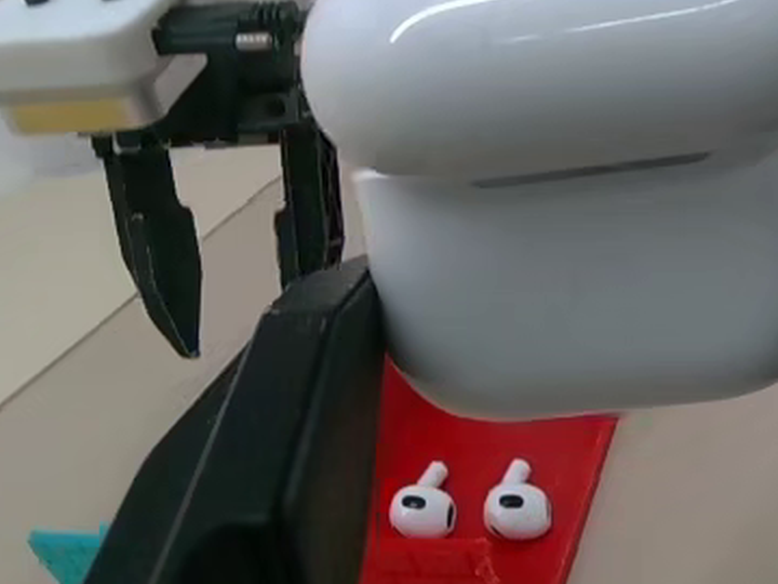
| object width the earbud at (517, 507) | 1.6 centimeters |
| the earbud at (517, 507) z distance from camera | 22.4 centimeters |
